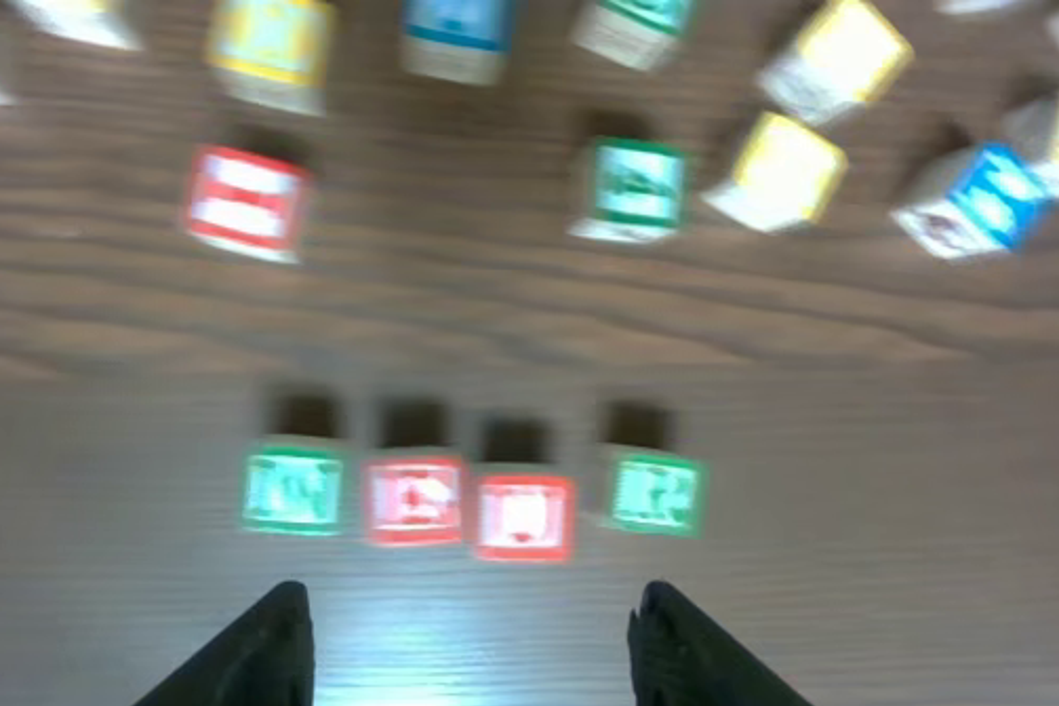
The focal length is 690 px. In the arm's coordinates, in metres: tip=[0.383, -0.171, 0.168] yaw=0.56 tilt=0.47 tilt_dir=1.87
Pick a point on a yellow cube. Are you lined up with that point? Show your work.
Yellow cube: pixel (257, 72)
Where the gripper would land: (408, 474)
Gap right in the picture ≈ -0.052 m
Gap up in the picture ≈ 0.135 m
Picture right, in the arm's axes = (cos(yaw), sin(yaw)) = (cos(0.56), sin(0.56)) = (0.847, 0.531)
Picture up, in the arm's axes = (-sin(yaw), cos(yaw)) = (-0.531, 0.847)
Move = gap right × picture right + gap up × picture up = -0.052 × (0.847, 0.531) + 0.135 × (-0.531, 0.847) = (-0.116, 0.087) m
Goal = tip + move = (0.383, -0.171) + (-0.116, 0.087) = (0.267, -0.084) m
Distance to move = √((-0.116)² + 0.087²) = 0.145 m
Lined up (within 0.02 m)? 0.145 ≥ 0.02, so no
